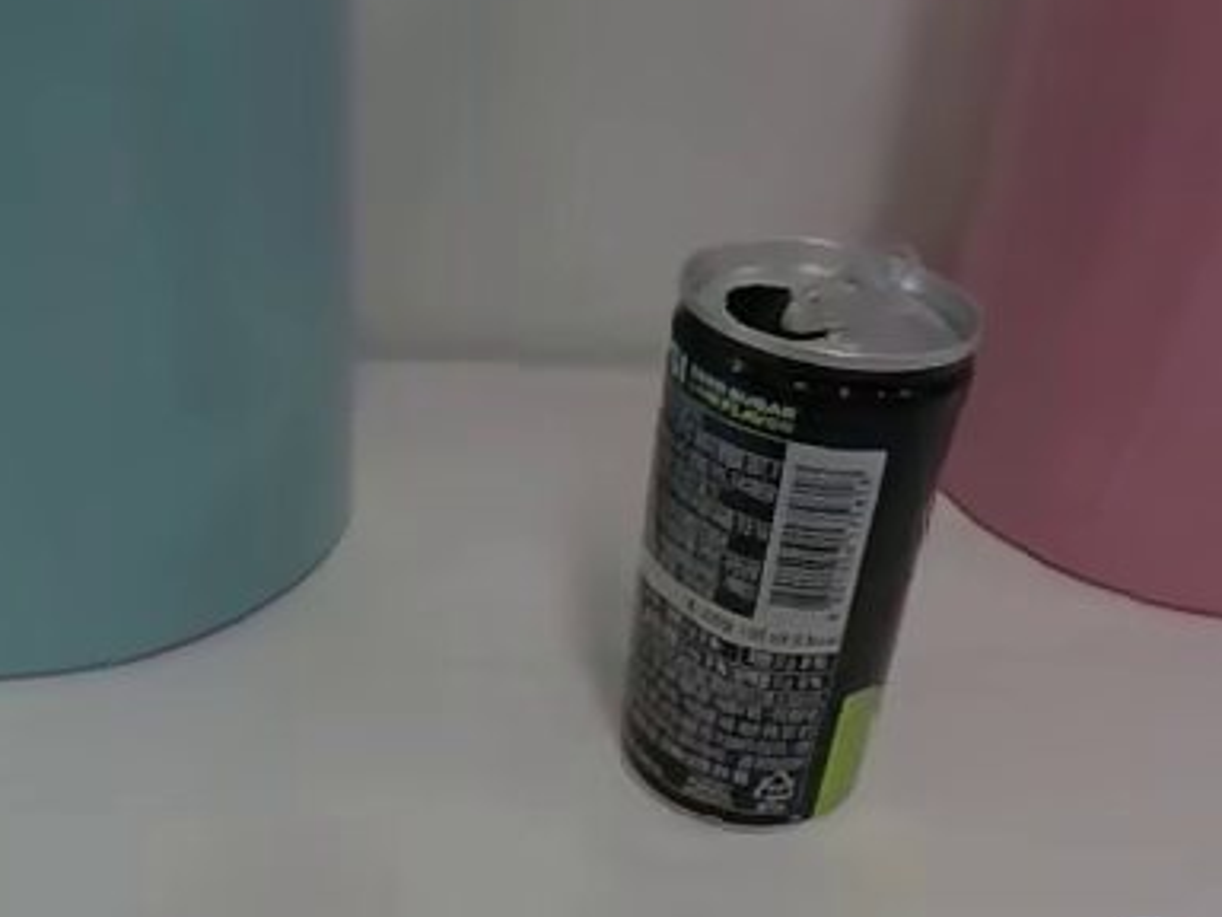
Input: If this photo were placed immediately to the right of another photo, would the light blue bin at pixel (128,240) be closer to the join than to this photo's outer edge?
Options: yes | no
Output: yes
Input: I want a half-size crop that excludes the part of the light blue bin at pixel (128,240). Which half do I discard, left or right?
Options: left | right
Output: left
